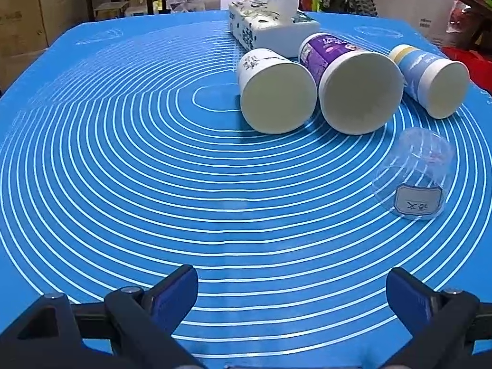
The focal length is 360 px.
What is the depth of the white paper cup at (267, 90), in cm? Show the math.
True size ≈ 6.5 cm
Edge pixels: (240, 94), (315, 85)
Size in the image = √((315 − 240)² + (94 − 85)²) = 76 px
Distance from the camera = focal length × true size / size in the image = 360 × 6.5 / 76 = 30.8 cm
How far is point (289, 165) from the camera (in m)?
0.29
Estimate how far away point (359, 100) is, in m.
0.30
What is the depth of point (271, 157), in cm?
29.3
